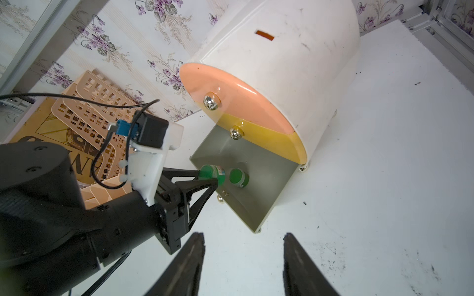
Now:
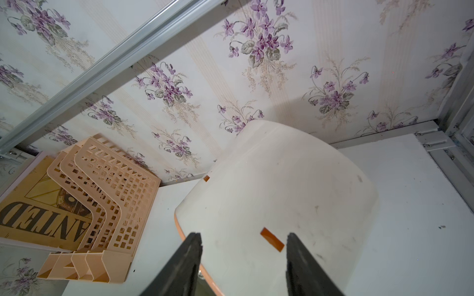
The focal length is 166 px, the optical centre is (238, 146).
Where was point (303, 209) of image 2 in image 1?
[290, 12]
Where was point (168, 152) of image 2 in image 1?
[165, 86]
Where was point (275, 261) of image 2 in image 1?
[268, 47]
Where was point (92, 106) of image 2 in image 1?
[84, 31]
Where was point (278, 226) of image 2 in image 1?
[268, 25]
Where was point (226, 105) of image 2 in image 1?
[217, 12]
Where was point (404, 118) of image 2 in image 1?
[391, 9]
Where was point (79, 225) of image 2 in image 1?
[91, 163]
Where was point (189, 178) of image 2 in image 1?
[189, 115]
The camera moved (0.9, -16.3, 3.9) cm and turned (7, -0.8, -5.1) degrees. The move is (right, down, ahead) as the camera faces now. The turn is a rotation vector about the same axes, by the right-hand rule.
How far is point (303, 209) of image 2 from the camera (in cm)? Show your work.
Match in image 1: (290, 12)
Lens distortion: small, but non-square pixels can throw off triangulation
Depth ≈ 15.6 cm
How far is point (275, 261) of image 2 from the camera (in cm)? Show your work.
Match in image 1: (268, 47)
Lens distortion: small, but non-square pixels can throw off triangulation
Depth ≈ 14.3 cm
